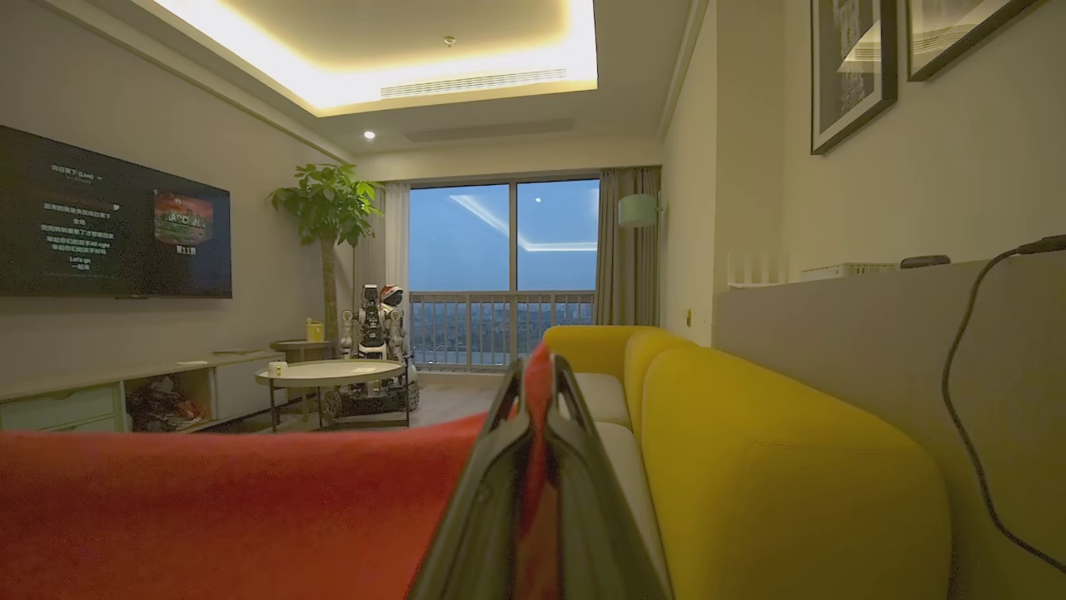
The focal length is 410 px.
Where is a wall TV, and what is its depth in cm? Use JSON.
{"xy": [109, 220], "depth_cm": 205.5}
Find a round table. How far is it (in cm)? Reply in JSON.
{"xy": [333, 372], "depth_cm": 227.1}
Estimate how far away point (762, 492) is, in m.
0.532
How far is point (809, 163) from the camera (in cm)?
151.6
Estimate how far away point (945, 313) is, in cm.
54.0
